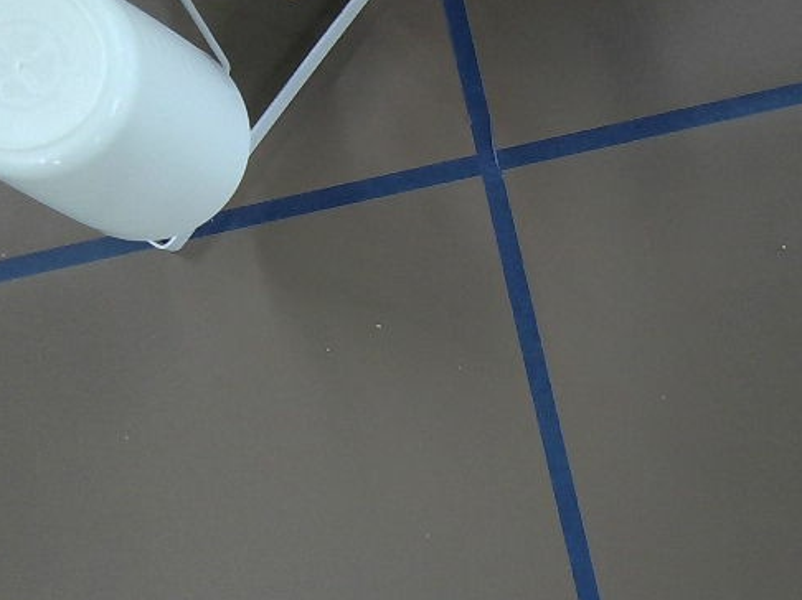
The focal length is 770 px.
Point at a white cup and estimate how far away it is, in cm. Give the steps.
Position in the image: (75, 99)
Endpoints: (28, 195), (139, 10)
Apparent size = sqrt((139 - 28)^2 + (195 - 10)^2) = 216 px
True size: about 5.9 cm
Distance = focal length * true size / apparent size = 770 * 5.9 / 216 = 21.0 cm
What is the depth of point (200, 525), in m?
0.353
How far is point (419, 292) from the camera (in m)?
0.356
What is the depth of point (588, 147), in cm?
35.8
